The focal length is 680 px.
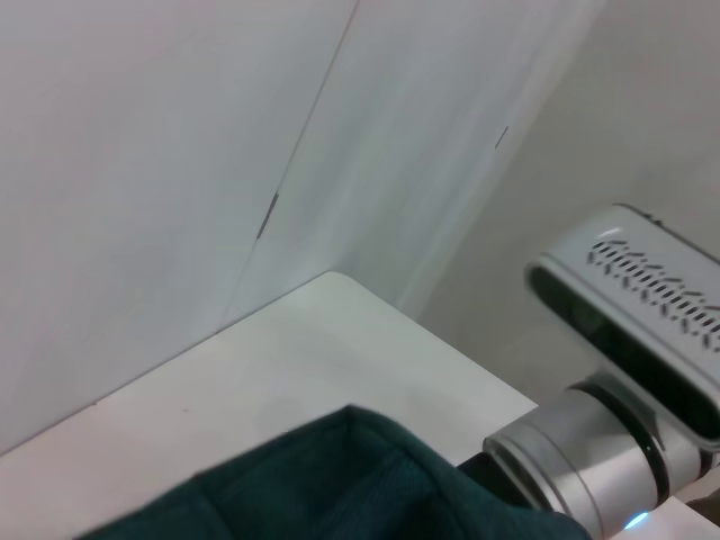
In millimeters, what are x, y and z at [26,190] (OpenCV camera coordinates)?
(-144, -37, 305)

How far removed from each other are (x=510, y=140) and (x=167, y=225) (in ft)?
3.405

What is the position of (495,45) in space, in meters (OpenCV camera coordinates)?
(0.169, -0.271, 0.818)

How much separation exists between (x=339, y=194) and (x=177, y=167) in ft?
0.932

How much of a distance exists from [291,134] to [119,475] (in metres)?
0.261

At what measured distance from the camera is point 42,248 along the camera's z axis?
338 millimetres

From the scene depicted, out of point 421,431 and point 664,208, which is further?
point 664,208

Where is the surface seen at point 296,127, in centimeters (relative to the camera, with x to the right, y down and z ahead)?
(-4.1, -10.5, 49.4)

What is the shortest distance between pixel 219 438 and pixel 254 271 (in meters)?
0.151

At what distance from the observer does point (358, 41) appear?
19.46 inches

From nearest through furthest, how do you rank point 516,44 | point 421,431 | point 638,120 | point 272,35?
point 272,35 → point 421,431 → point 516,44 → point 638,120

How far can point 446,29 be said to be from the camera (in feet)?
2.087

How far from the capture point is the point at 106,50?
295mm

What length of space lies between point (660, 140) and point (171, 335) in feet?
4.017

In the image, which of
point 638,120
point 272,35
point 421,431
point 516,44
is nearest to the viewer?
point 272,35

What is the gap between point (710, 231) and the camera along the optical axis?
4.742ft

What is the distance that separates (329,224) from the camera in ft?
2.287

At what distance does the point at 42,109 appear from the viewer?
11.21 inches

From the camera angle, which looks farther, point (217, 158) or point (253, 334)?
point (253, 334)

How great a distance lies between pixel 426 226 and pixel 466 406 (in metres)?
0.497

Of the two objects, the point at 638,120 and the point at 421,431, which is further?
the point at 638,120

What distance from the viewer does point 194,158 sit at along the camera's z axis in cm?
40.4

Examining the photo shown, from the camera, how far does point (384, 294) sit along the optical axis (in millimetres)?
1200
